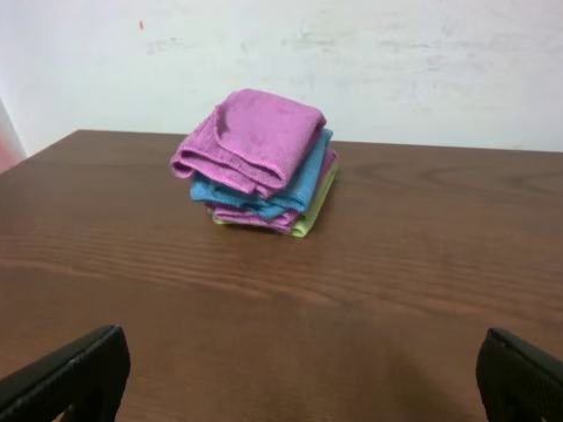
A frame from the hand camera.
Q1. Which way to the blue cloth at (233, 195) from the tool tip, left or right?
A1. left

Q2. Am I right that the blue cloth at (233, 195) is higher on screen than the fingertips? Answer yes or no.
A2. yes

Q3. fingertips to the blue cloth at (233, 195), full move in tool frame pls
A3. left 6.5 centimeters, then down 7.9 centimeters, then forward 27.4 centimeters

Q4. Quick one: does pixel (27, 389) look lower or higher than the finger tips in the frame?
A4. lower

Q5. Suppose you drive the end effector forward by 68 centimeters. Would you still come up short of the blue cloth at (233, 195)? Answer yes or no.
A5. no

